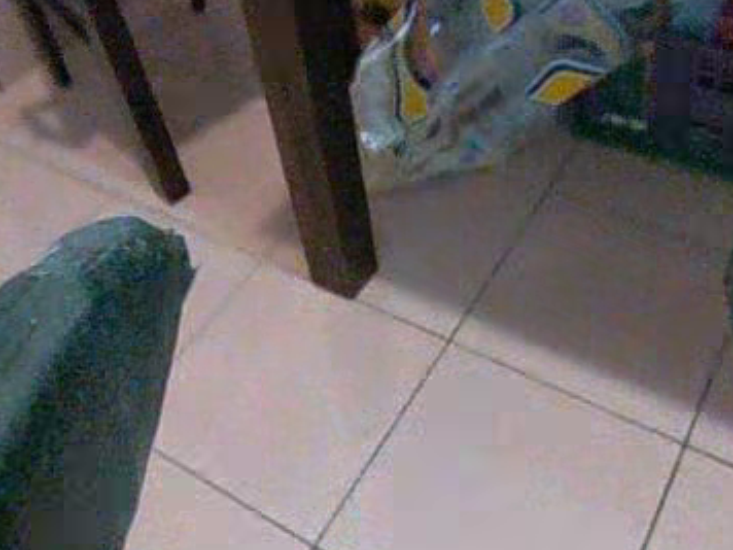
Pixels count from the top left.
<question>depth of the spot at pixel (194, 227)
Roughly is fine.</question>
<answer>The spot at pixel (194, 227) lies at roughly 113 cm from the camera.</answer>
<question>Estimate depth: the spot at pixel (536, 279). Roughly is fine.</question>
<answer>Seen from the camera, the spot at pixel (536, 279) lies at a depth of 100 cm.</answer>
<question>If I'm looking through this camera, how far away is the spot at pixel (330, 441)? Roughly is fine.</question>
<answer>The z-distance from the camera to the spot at pixel (330, 441) is 91 cm.</answer>
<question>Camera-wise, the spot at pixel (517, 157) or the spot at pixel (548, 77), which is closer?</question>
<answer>In the comparison between the spot at pixel (517, 157) and the spot at pixel (548, 77), the closer to the camera is the spot at pixel (548, 77).</answer>
